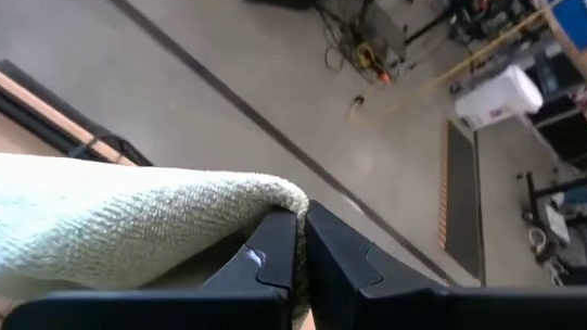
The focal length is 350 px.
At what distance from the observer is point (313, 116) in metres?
2.151

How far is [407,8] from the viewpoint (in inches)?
135.84

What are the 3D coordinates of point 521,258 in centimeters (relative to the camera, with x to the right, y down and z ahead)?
(201.1, 83.1, 323.7)

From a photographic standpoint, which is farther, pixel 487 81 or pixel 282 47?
pixel 487 81

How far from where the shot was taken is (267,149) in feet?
5.927

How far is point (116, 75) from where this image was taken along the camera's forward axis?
1.408 metres

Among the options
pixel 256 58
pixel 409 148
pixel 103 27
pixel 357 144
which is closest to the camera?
pixel 103 27

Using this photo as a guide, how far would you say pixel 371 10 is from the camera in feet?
9.564

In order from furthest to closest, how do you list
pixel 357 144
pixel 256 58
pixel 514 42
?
1. pixel 514 42
2. pixel 357 144
3. pixel 256 58

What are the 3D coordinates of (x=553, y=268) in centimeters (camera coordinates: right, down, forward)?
(253.4, 101.1, 358.7)

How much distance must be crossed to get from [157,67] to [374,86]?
5.710 ft

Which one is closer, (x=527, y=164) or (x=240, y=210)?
(x=240, y=210)

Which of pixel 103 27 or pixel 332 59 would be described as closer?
pixel 103 27

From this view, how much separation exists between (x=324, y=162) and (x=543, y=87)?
2.857 meters

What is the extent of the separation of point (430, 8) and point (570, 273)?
9.840 feet

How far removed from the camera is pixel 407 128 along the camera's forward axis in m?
2.836

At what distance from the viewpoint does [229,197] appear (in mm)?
98

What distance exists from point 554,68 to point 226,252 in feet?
14.274

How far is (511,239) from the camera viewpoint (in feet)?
10.715

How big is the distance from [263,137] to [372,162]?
0.884 metres

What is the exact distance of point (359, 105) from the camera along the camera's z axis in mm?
2517

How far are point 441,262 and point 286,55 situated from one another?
5.603 feet

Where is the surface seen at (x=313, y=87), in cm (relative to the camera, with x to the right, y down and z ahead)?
(12.1, -49.5, 226.0)
